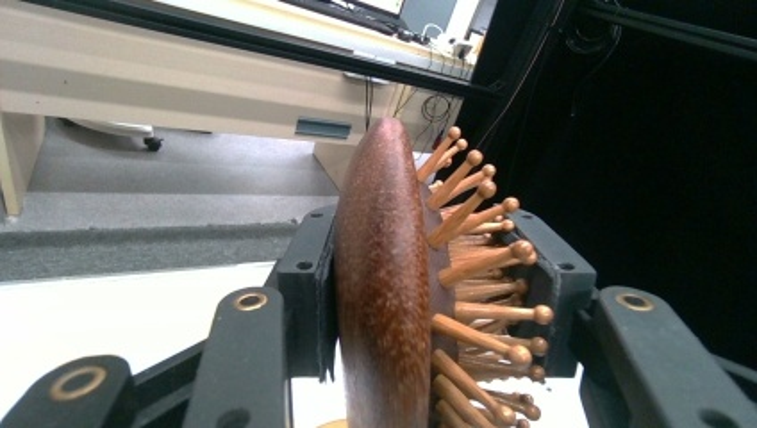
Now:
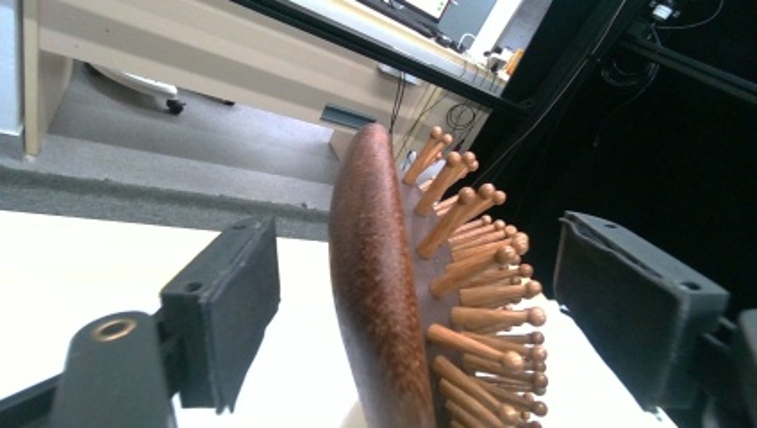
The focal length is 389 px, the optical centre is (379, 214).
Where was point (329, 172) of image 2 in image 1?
[316, 183]
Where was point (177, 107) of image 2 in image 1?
[155, 144]
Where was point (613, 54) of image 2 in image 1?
[574, 22]
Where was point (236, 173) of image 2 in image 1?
[222, 200]
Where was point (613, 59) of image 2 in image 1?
[575, 27]
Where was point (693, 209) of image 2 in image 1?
[678, 165]
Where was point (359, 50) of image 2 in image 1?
[315, 61]
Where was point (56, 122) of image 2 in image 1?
[35, 179]
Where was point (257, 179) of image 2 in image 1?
[244, 202]
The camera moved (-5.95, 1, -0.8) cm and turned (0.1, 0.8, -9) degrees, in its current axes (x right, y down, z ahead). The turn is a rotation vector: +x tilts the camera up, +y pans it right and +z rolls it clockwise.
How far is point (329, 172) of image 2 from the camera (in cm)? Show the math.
Match in image 1: (316, 183)
Lens distortion: small
Corrected for the turn = (316, 183) rotated by (-0.1, -0.8, 9) degrees = (316, 174)
Shift in x = 316 - 329 = -13 px
Pixels from centre = 316 - 379 = -63 px
Depth = (focal length * move right - pixels from centre * move ahead) / shift = (389 * (-5.95) - (-63) * (-0.8)) / (-13) = (-2314.55 - 50.4) / (-13) = -2364.95 / (-13) = 181.9 cm
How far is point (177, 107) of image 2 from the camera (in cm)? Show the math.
Match in image 1: (155, 144)
Lens distortion: small
Corrected for the turn = (155, 144) rotated by (-0.1, -0.8, 9) degrees = (162, 109)
Shift in x = 162 - 177 = -15 px
Pixels from centre = 162 - 379 = -217 px
Depth = (focal length * move right - pixels from centre * move ahead) / shift = (389 * (-5.95) - (-217) * (-0.8)) / (-15) = (-2314.55 - 173.6) / (-15) = -2488.15 / (-15) = 165.9 cm
